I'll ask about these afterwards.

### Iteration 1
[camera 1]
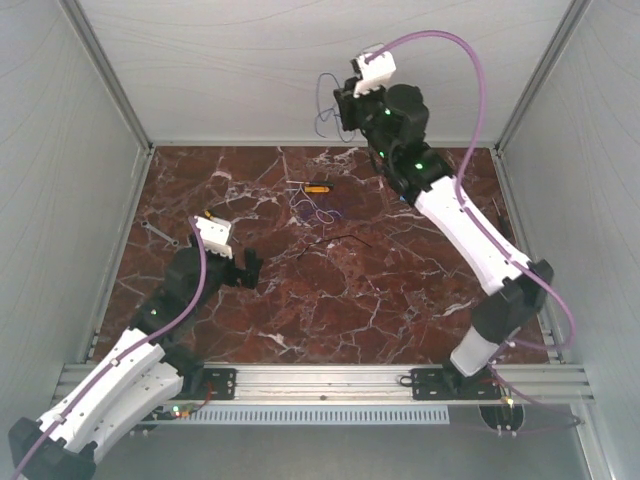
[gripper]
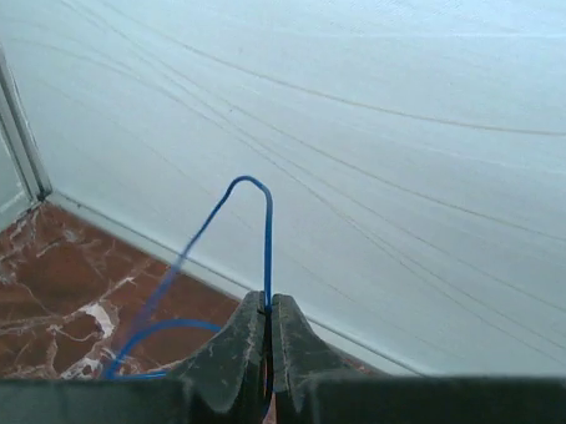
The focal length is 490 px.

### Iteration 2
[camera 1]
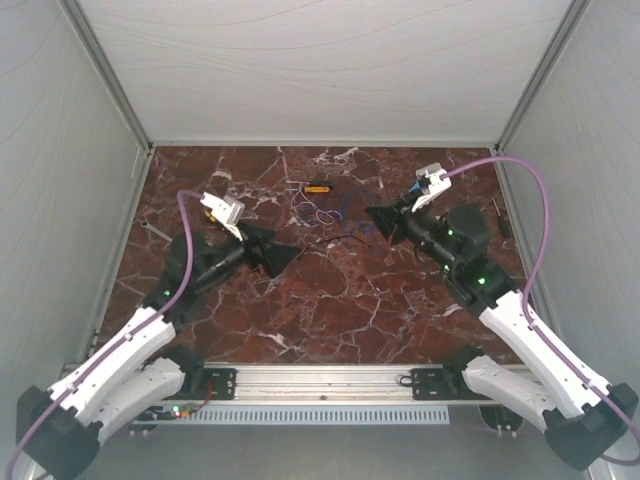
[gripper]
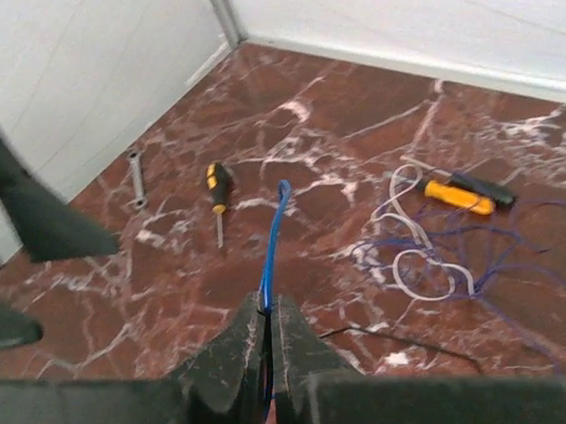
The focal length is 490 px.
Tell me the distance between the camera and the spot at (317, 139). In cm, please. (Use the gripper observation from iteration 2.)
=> 68.4
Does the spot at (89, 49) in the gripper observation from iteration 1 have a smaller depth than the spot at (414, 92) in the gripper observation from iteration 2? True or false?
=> True
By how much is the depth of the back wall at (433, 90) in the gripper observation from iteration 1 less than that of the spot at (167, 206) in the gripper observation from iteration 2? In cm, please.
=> 30.7
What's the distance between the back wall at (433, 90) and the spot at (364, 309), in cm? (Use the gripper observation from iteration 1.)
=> 29.5
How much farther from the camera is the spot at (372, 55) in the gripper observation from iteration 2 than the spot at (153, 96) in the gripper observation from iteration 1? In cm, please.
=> 21.5
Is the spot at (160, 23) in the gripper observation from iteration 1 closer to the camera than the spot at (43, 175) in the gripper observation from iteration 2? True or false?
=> True
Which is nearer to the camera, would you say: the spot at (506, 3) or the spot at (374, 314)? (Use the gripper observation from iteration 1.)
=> spot at (506, 3)
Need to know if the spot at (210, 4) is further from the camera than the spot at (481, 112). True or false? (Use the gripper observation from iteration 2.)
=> True
